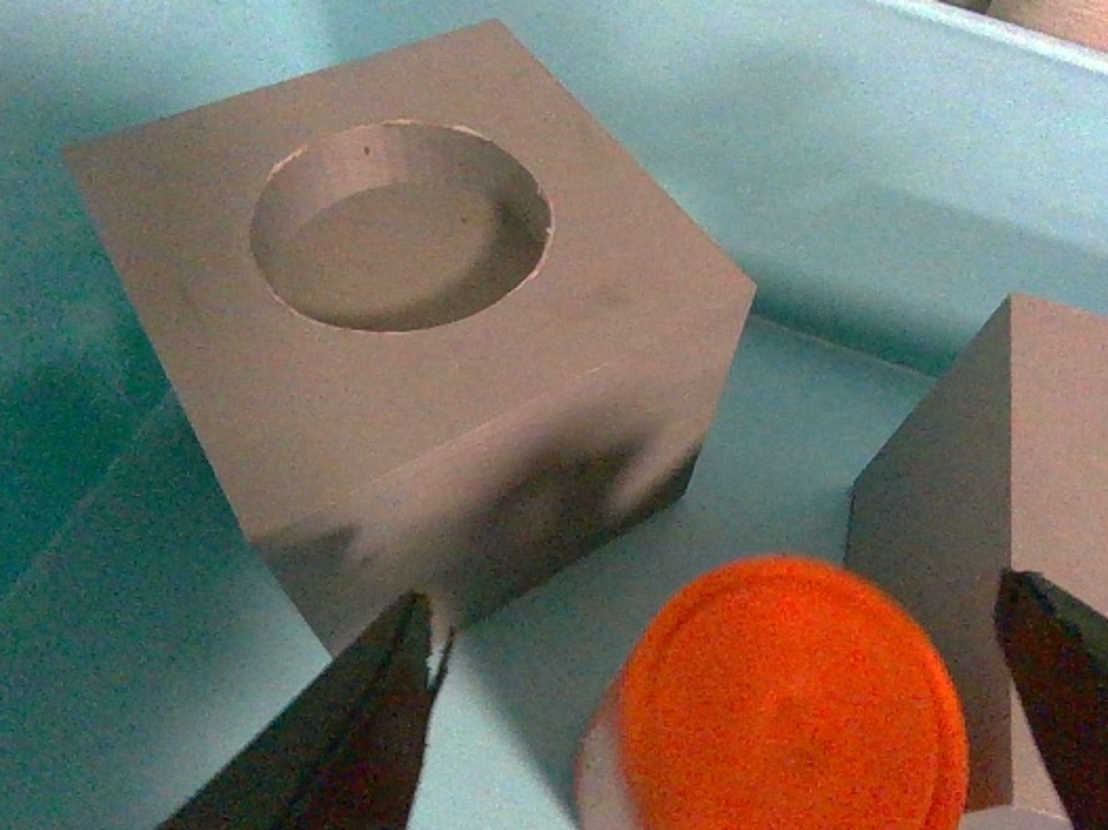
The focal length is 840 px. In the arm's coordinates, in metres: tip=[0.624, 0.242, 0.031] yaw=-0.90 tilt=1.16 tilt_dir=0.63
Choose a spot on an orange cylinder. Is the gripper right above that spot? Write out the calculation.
Orange cylinder: at (795, 725)
Going straight down, the gripper lands at: (657, 644)
Offset right in the image ≈ 0.018 m
Offset up in the image ≈ -0.011 m
Image right, in the arm's axes = (cos(yaw), sin(yaw)) = (cos(-0.90), sin(-0.90)) = (0.622, -0.783)
Image up, in the arm's axes = (-sin(yaw), cos(yaw)) = (0.783, 0.622)
Move = offset right × image right + offset up × image up = 0.018 × (0.622, -0.783) + (-0.011) × (0.783, 0.622) = (0.003, -0.021) m
Target = tip + move = (0.624, 0.242) + (0.003, -0.021) = (0.627, 0.221) m
Distance to move = √(0.003² + (-0.021)²) = 0.021 m
Lined up (within 0.02 m)? 0.021 ≥ 0.02, so no
